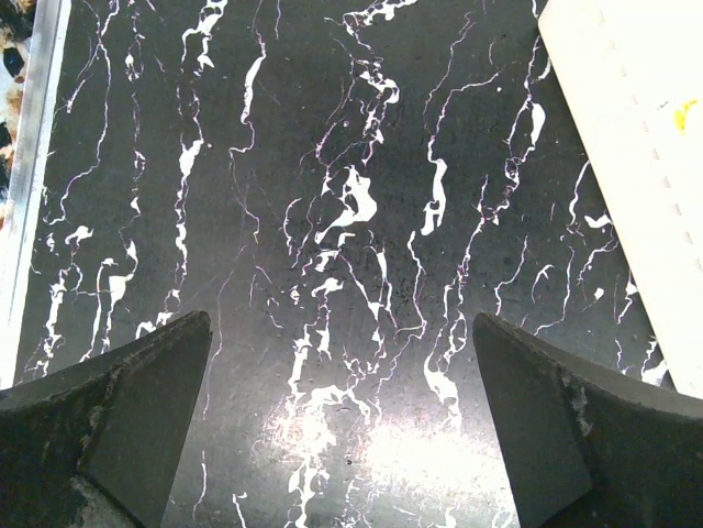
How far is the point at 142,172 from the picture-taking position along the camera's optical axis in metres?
0.31

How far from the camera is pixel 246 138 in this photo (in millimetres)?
306

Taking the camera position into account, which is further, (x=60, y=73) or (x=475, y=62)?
(x=60, y=73)

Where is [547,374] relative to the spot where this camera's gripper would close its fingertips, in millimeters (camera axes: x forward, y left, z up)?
(-54, -46, -5)

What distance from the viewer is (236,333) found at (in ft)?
1.02

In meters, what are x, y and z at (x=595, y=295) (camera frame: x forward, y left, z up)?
(0.286, -0.169, -0.018)

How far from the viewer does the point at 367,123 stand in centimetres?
29.7

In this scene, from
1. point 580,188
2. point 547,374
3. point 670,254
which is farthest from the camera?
point 580,188

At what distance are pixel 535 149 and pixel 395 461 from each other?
0.772ft

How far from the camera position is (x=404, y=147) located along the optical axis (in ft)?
0.97

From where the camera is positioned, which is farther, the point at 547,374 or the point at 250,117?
the point at 250,117

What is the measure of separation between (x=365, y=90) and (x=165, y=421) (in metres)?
0.25

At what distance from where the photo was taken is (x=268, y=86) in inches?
11.95

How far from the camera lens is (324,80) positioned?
0.983 ft

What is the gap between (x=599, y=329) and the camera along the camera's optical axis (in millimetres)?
287

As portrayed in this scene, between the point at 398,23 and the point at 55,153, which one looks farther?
the point at 55,153

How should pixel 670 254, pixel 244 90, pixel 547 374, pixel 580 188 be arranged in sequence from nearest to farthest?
pixel 547 374 → pixel 670 254 → pixel 580 188 → pixel 244 90

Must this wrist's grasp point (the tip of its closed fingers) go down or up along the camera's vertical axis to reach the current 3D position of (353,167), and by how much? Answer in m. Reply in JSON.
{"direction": "up", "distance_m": 0.088}

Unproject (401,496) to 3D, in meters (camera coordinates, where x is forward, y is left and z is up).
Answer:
(0.303, -0.041, -0.162)

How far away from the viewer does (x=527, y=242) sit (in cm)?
29.0

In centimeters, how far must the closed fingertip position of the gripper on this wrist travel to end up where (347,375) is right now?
16.5

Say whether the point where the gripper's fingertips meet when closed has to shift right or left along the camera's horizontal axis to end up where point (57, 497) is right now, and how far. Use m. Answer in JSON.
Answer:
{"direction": "left", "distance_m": 0.048}

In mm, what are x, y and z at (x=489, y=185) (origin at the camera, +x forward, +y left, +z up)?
(291, -99, 56)

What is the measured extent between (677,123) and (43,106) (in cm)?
44.5

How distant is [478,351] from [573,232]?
18.5 cm

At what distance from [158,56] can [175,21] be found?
0.091ft

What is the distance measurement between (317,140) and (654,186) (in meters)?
0.20
